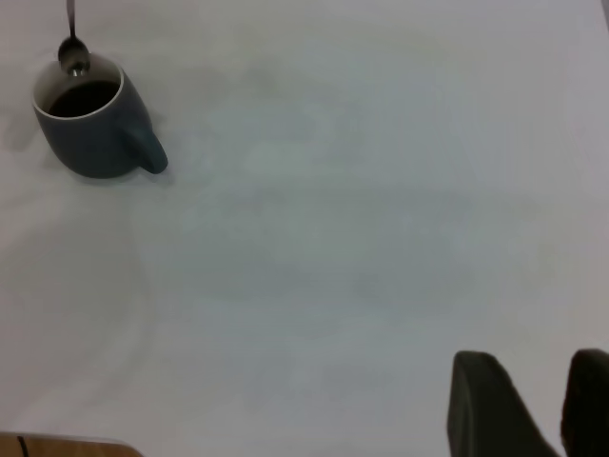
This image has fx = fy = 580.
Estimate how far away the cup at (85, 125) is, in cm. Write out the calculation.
Real span ≈ 9.6 cm
Endpoints: (49, 141), (142, 102)
Span in pixels = sqrt((142 - 49)^2 + (141 - 102)^2) = 101 px
Depth = focal length * real span / span in pixels = 580 * 9.6 / 101 = 55.1 cm
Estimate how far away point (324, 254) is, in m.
0.595
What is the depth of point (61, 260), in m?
0.587
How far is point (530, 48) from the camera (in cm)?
74.2
